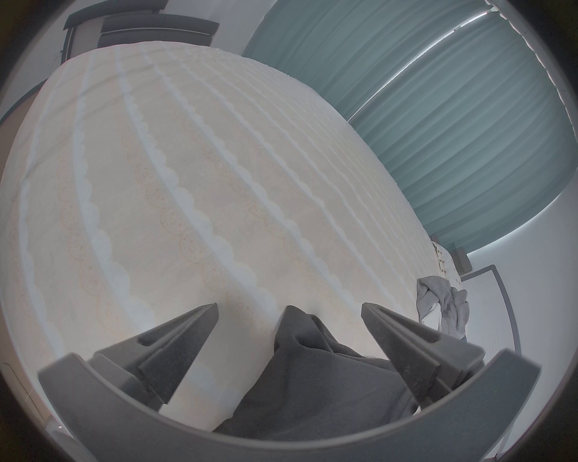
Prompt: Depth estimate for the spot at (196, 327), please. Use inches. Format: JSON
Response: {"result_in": 2.5}

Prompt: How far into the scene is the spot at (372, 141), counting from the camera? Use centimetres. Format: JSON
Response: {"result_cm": 113.8}

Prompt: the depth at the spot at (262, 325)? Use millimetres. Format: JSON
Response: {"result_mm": 114}

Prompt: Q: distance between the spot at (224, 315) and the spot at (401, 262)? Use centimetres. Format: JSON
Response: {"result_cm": 41.4}

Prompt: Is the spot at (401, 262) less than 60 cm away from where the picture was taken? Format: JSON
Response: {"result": true}

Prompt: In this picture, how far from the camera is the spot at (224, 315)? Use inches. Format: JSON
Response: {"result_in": 4.0}

